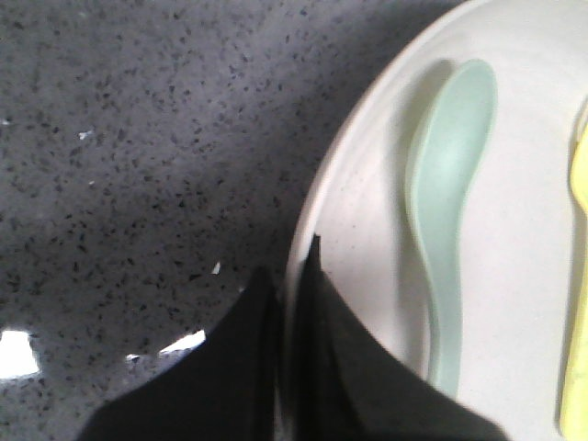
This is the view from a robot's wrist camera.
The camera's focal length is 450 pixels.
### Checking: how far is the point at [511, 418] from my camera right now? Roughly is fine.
Approximately 20 cm

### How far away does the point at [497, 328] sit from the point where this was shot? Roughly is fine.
Approximately 19 cm

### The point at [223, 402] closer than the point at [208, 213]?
Yes

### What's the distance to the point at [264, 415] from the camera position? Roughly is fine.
Approximately 7 cm

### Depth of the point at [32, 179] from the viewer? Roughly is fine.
Approximately 15 cm

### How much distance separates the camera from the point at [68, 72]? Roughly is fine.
Approximately 15 cm

